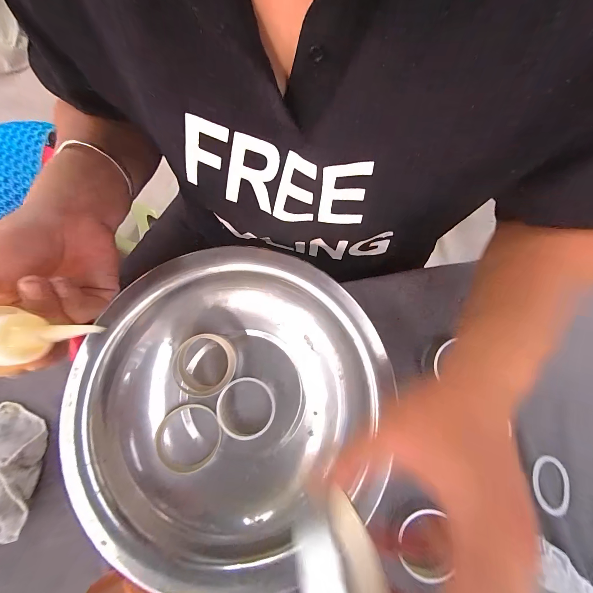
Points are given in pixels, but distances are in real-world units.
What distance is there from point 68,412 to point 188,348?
0.385ft

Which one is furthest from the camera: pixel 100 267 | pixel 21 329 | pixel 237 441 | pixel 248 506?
pixel 237 441

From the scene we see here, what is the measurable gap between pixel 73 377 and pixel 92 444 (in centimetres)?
6.5

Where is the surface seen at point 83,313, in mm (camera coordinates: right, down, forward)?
(-162, 13, 201)

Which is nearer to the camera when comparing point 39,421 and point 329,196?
point 329,196

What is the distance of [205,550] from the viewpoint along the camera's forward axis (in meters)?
0.236

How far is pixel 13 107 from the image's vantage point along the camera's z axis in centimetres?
128.5

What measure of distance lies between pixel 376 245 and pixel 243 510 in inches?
12.13

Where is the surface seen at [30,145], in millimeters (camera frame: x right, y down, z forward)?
(-584, -332, 581)

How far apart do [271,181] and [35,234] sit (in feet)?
0.603

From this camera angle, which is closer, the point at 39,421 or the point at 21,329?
the point at 21,329

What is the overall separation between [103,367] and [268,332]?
0.173 meters

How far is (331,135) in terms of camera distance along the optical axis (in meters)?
0.181

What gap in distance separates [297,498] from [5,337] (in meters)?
0.259

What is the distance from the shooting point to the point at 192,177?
241 mm

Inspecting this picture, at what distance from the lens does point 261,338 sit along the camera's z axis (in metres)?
0.327

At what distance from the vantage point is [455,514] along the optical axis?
12.1cm

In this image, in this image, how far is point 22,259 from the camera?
0.186 metres

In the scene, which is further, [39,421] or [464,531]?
[39,421]

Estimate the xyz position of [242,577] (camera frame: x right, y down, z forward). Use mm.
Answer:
(-46, 237, 223)

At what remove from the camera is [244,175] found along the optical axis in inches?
9.14

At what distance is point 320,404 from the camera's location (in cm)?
29.9

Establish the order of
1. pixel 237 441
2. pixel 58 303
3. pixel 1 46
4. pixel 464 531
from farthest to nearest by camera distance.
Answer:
pixel 1 46
pixel 237 441
pixel 58 303
pixel 464 531
